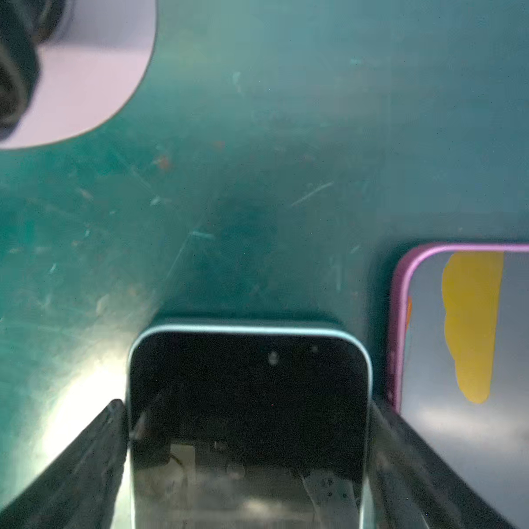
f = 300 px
Input: My fingers vs the black phone seen at (248, 399): how far apart, left to right? Tell me briefly.
Output: Estimate: 0.4 centimetres to the right.
Input: How far back from the lens is the black phone seen at (248, 399)? Tell me briefly.
Output: The camera is 8.6 centimetres from the black phone seen at (248, 399).
Input: In the wrist camera, up or down from the end effector centerline, how far is the black phone seen at (248, 399)? Tell me briefly.
Output: Looks like 1.1 centimetres up.
